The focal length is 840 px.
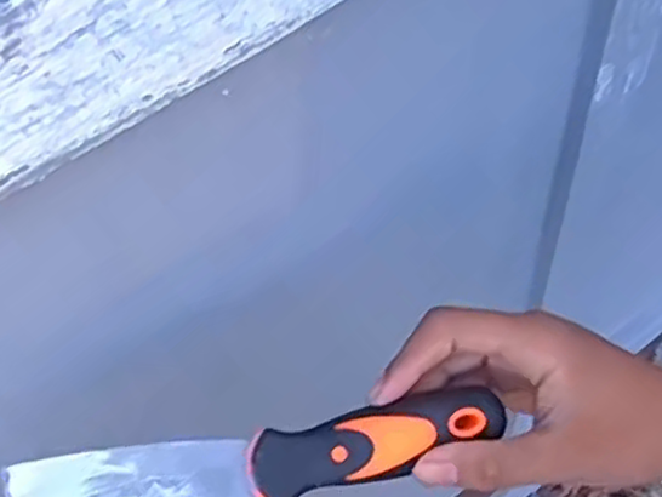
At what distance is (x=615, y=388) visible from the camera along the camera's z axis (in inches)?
14.01

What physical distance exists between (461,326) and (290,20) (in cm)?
14.5

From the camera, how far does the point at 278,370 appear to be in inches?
20.69

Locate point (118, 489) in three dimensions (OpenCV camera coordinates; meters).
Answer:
(-0.087, 0.098, 0.343)

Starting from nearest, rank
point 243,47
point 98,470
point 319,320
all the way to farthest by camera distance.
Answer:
point 243,47 → point 98,470 → point 319,320

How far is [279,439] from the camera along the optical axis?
1.157ft

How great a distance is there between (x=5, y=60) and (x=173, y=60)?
0.187ft

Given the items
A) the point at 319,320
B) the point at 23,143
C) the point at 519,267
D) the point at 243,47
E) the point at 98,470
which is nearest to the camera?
the point at 23,143

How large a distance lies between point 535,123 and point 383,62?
0.12 meters

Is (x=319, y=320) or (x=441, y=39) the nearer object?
(x=441, y=39)

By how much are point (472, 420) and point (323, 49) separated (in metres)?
0.20

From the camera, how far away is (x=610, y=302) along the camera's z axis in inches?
47.51

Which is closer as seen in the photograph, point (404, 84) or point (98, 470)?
point (98, 470)

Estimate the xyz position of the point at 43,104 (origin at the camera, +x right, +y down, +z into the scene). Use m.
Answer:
(-0.089, -0.044, 0.266)

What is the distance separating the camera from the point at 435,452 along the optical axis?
13.67 inches

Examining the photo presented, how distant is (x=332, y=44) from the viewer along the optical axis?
43.3 centimetres

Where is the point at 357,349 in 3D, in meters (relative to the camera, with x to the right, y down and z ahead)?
(0.018, 0.068, 0.562)

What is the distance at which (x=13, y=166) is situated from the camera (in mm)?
274

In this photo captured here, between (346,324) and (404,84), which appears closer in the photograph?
(404,84)

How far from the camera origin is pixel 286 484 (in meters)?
0.35

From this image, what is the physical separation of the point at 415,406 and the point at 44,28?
208mm

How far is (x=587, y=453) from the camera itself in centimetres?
34.5

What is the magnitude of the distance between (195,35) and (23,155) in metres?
0.07
